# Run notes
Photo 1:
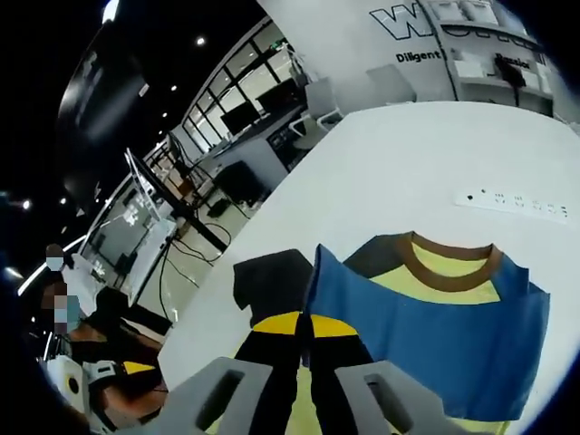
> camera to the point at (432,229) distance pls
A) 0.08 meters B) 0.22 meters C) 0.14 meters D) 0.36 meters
B
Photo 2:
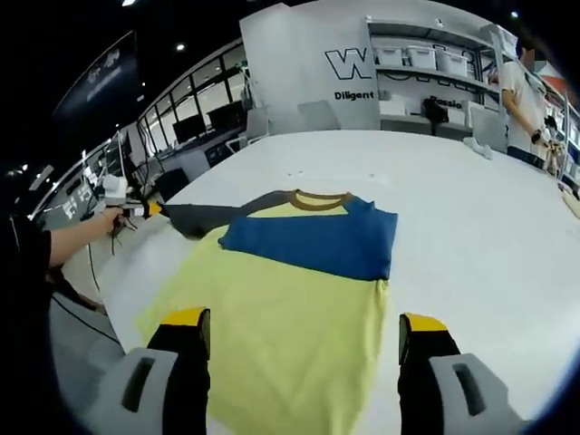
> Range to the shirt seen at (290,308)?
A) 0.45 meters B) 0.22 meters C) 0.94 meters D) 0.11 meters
B
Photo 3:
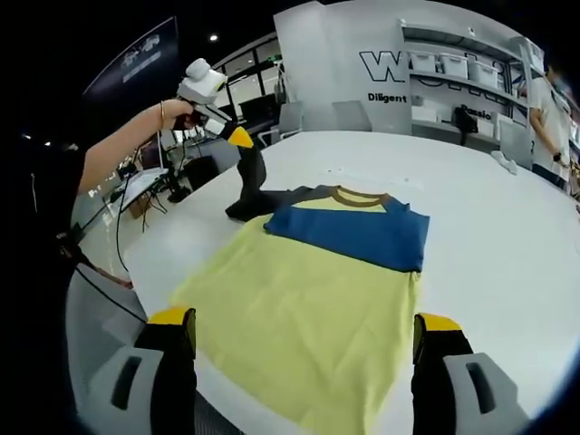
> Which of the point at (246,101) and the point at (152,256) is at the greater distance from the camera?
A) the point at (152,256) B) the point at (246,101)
B
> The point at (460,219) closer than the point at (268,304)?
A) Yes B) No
B
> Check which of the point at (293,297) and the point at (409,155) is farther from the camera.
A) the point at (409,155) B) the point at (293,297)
A
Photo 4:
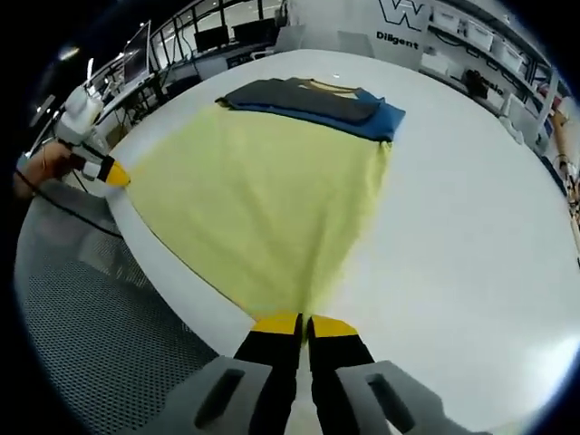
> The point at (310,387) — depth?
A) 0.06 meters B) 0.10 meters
B
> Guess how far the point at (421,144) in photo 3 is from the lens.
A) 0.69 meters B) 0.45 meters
A
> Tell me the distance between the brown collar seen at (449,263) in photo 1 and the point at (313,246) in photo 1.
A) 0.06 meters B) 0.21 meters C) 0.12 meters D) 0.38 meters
B
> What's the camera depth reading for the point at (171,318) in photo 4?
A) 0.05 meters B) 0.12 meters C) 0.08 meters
B
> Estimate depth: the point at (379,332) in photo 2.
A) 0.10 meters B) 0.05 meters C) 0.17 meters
C
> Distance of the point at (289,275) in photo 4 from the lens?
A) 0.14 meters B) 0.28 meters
A
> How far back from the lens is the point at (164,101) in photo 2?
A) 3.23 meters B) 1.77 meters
A
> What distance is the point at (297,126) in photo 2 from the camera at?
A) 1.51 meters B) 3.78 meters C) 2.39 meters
C
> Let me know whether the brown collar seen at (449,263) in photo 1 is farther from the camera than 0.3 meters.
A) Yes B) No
B
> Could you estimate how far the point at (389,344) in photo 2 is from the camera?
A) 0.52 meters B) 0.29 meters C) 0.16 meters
C
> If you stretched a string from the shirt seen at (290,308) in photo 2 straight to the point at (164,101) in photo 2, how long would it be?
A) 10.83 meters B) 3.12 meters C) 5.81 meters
C
